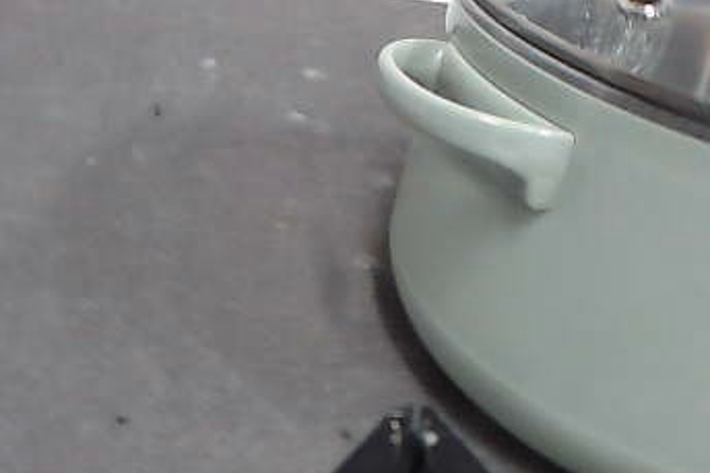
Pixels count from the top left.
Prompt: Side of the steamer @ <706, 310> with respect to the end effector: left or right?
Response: Right.

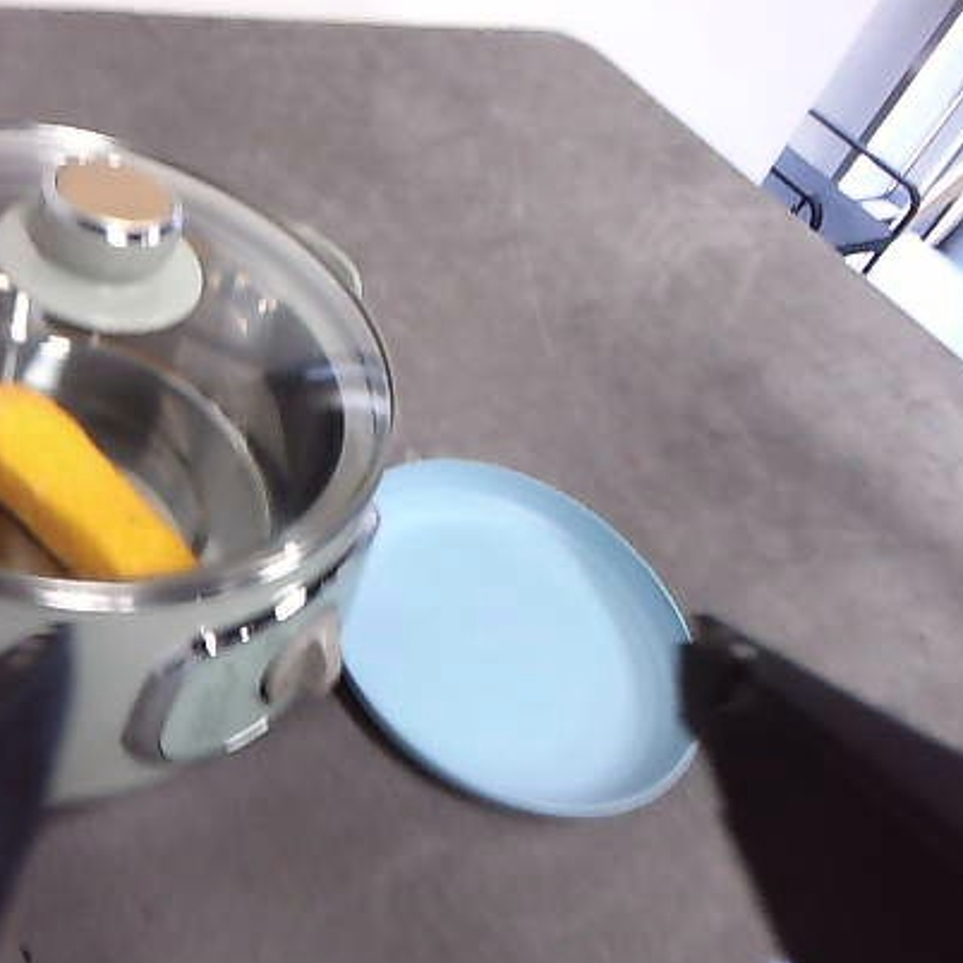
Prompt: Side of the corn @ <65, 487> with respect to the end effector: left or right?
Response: Left.

